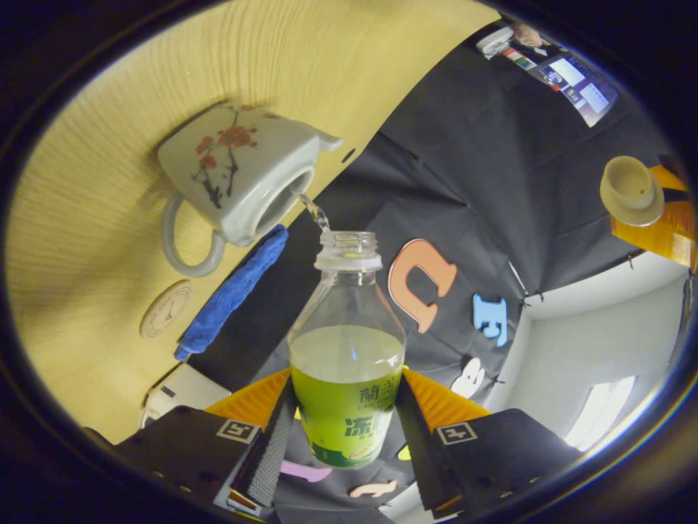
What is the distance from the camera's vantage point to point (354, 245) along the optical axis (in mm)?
113

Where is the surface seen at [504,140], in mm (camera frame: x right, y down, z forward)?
(552, -497, 583)

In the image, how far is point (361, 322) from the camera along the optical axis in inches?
4.16

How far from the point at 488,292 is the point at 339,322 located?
3.975ft

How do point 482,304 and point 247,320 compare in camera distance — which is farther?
point 482,304

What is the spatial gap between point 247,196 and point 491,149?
35.46 inches

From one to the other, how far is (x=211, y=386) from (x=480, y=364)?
3.854ft

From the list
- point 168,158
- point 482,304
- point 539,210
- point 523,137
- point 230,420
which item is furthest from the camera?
point 482,304

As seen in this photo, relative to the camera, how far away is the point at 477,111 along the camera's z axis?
0.54 metres

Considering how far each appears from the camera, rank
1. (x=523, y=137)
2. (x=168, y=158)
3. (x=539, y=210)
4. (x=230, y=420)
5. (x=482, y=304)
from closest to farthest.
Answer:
(x=230, y=420)
(x=168, y=158)
(x=523, y=137)
(x=539, y=210)
(x=482, y=304)

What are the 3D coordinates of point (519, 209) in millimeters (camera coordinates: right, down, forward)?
(745, -264, 800)

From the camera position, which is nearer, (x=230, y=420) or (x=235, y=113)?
(x=230, y=420)

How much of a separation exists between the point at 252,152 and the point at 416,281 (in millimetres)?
820

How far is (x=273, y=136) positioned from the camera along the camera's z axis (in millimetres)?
93

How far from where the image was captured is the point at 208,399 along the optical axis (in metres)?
0.38

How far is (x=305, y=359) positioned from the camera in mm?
102

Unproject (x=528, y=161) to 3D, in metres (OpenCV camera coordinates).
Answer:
(0.679, -0.438, 0.612)

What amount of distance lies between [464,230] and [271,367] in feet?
3.42

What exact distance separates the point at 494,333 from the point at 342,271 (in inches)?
51.15

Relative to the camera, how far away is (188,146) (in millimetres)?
84

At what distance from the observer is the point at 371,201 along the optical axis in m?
0.82

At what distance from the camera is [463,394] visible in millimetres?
868

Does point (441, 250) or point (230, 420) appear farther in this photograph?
point (441, 250)
